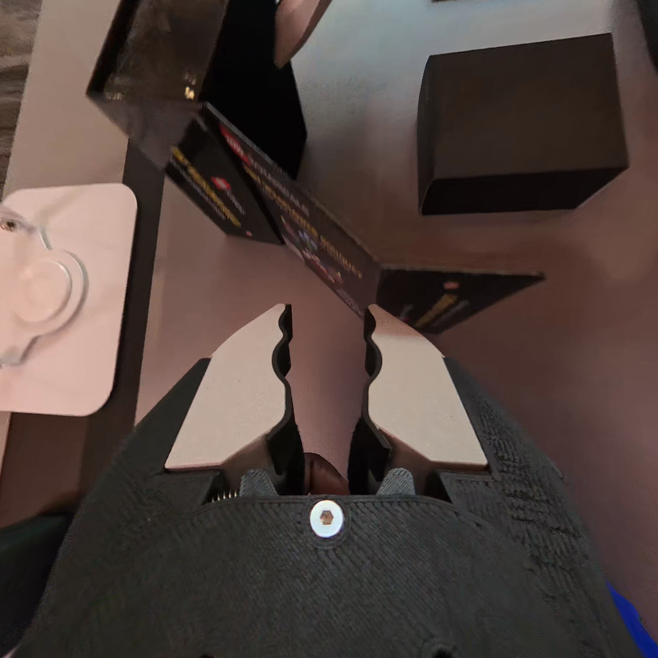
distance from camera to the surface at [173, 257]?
264 millimeters
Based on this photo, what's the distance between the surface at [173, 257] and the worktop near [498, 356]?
298 millimeters
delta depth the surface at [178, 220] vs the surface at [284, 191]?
134 millimeters
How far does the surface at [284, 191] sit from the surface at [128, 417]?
244 millimeters
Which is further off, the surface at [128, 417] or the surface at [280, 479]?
the surface at [128, 417]
